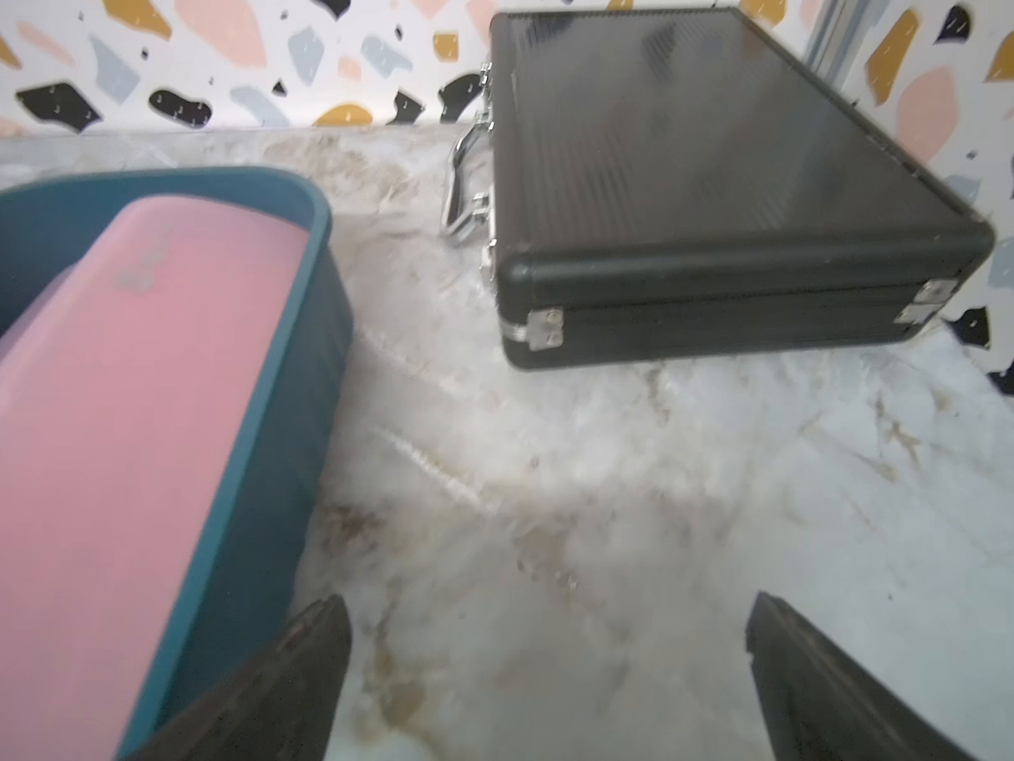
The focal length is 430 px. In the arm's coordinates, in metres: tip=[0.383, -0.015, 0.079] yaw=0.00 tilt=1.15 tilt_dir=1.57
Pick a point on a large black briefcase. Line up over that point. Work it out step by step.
Large black briefcase: pixel (705, 212)
Spot straight below the gripper: (553, 666)
Error right in the image ≈ 0.063 m
Error up in the image ≈ 0.141 m
Image right, in the arm's axes = (cos(yaw), sin(yaw)) = (cos(0.00), sin(0.00)) = (1.000, 0.000)
Image up, in the arm's axes = (-sin(yaw), cos(yaw)) = (0.000, 1.000)
Move = error right * image right + error up * image up = 0.063 * (1.000, 0.000) + 0.141 * (0.000, 1.000) = (0.063, 0.141) m
Goal = tip + move = (0.383, -0.015) + (0.063, 0.141) = (0.446, 0.126) m
Length of the move = sqrt(0.063^2 + 0.141^2) = 0.154 m
Lined up before the move (within 0.02 m)? 0.154 >= 0.02, so no
